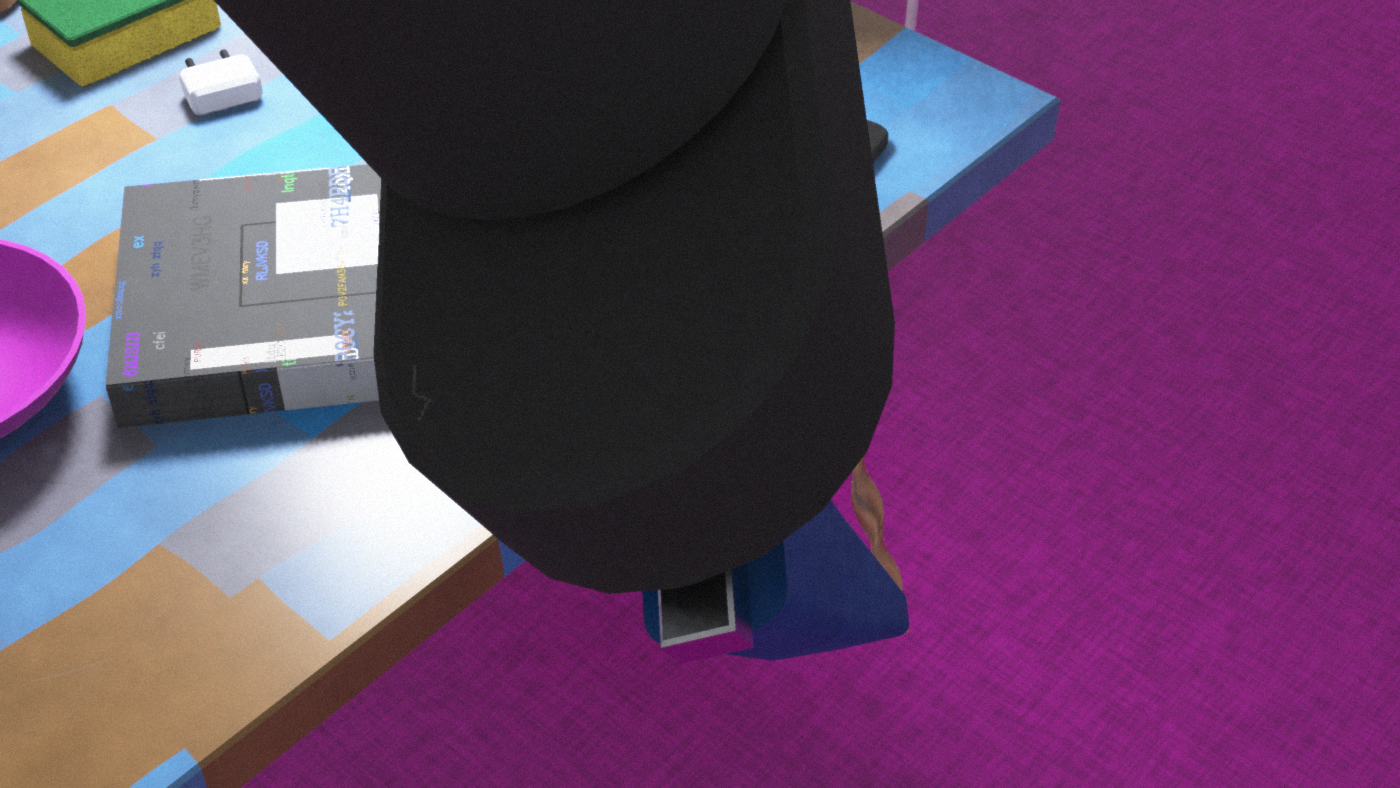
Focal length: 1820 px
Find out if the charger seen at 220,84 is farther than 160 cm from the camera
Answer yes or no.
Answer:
No.
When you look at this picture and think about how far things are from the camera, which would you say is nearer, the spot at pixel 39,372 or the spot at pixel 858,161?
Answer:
The spot at pixel 858,161.
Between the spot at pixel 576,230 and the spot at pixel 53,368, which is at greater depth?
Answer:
The spot at pixel 53,368.
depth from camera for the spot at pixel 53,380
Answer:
Roughly 76.8 cm.
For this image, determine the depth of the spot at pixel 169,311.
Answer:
Roughly 81.2 cm.
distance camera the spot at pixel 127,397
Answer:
Roughly 78.4 cm.
